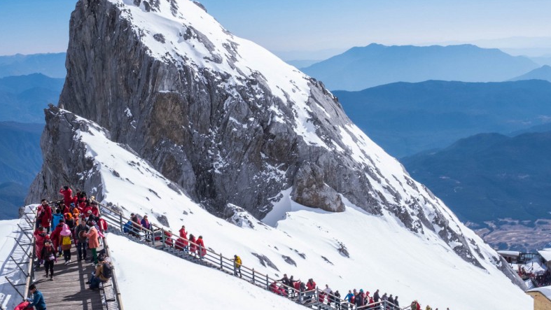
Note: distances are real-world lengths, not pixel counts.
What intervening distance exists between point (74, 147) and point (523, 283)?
5410cm

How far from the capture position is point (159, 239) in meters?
26.7

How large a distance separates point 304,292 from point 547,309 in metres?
17.3

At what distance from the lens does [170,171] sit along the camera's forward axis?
60.1 meters

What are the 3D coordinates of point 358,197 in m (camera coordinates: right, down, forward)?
(9.46, 4.88, 64.94)

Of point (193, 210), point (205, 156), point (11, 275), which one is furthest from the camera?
point (205, 156)

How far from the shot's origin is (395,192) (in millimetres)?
70045

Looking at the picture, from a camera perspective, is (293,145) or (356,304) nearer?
(356,304)

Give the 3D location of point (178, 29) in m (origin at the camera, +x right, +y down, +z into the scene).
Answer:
(-11.86, -15.21, 69.70)

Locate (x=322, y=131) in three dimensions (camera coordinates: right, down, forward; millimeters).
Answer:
(5668, -2782, 69526)

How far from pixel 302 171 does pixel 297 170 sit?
4.19 feet

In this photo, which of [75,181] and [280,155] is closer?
[75,181]

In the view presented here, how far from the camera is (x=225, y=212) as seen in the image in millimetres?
52382

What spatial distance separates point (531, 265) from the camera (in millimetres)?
76235

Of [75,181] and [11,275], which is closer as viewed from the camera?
[11,275]

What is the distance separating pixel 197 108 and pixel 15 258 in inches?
1659

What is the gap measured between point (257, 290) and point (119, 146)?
101ft

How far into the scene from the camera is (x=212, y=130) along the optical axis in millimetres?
65220

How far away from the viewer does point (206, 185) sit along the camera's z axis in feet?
207

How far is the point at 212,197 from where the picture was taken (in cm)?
6227

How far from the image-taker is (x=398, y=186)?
73.0 metres

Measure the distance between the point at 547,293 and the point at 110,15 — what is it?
5366 cm

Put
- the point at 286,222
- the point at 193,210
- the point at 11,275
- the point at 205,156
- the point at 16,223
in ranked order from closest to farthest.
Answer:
the point at 11,275, the point at 16,223, the point at 193,210, the point at 286,222, the point at 205,156
